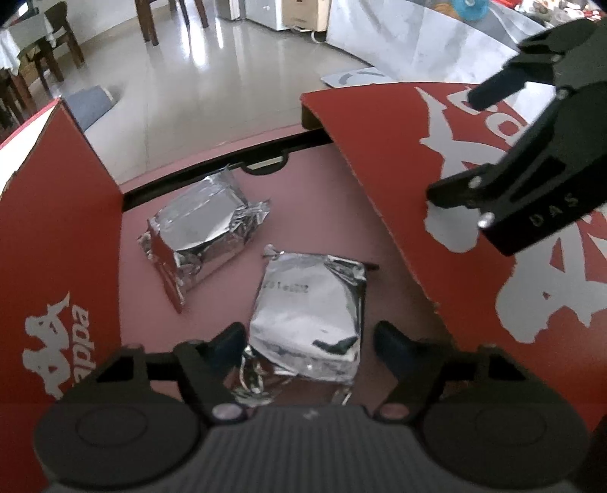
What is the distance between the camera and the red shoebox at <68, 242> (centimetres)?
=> Approx. 12.3 cm
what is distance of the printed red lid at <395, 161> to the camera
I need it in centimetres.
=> Approx. 17.5 cm
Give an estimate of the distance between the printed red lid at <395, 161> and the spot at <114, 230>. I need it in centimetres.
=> Approx. 22.2 cm
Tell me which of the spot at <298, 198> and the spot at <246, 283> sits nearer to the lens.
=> The spot at <246, 283>
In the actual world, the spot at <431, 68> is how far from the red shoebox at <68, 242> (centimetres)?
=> Approx. 92.6 cm
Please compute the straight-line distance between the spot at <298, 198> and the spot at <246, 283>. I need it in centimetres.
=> Approx. 7.9 cm
